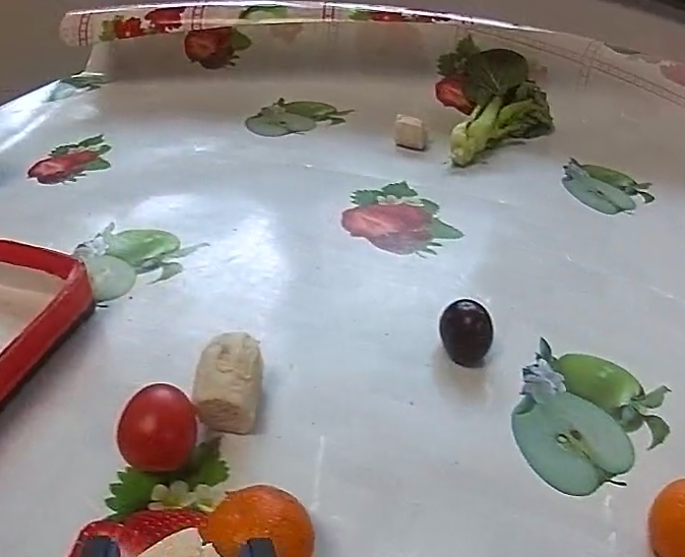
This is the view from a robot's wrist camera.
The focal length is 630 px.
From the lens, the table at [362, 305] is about 32.1 centimeters away.
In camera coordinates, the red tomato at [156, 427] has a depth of 21.7 centimeters.
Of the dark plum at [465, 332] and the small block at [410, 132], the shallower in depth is the dark plum.
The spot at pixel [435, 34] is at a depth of 57.5 centimeters.
